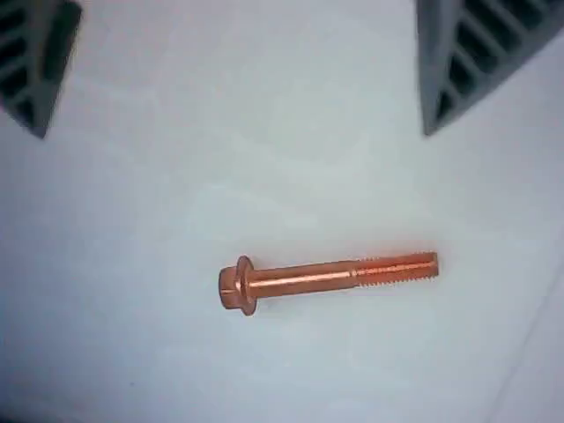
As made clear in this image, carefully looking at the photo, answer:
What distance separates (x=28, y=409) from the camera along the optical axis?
0.665ft

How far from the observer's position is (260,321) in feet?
0.779

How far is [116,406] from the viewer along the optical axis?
21.2cm

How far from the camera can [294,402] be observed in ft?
0.745

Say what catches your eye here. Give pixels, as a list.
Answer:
- bolt (326, 278)
